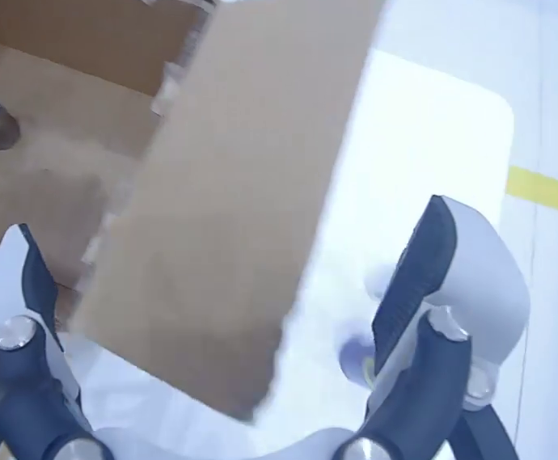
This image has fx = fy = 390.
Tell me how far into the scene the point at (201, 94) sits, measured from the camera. Looking through the camera, the point at (201, 94) is about 221 mm away.
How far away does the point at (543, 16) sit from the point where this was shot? From the viewpoint of this photo, the point at (543, 16) is 1378 mm away.
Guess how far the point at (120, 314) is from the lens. The camera sees the point at (120, 314) at a depth of 186 mm.
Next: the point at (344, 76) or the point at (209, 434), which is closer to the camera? Of the point at (344, 76) and the point at (209, 434), nearest the camera position is the point at (344, 76).
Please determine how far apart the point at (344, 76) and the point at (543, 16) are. The point at (543, 16) lies at a distance from the point at (344, 76) of about 1656 mm.
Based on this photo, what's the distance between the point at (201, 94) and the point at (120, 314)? Between the point at (201, 94) and the point at (120, 314), the distance is 128 mm.
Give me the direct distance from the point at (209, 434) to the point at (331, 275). The 3D distance between the point at (209, 434) and the point at (331, 275) comes to 172 mm.
